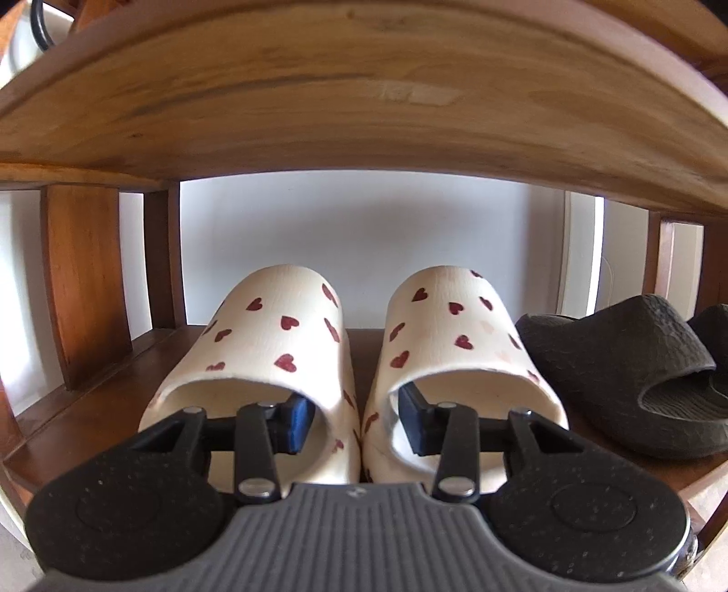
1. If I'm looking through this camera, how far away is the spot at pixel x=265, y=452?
Around 3 in.
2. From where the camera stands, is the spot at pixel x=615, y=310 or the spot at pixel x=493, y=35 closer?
The spot at pixel x=493, y=35.
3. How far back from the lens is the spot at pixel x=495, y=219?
Around 18 in.
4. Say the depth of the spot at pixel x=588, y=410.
Around 7 in.
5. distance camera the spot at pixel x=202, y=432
Around 3 in.
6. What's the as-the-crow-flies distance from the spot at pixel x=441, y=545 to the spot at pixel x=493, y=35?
Around 5 in.
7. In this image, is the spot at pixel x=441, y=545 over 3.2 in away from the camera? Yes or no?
No.
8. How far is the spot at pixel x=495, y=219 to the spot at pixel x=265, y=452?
Around 18 in.
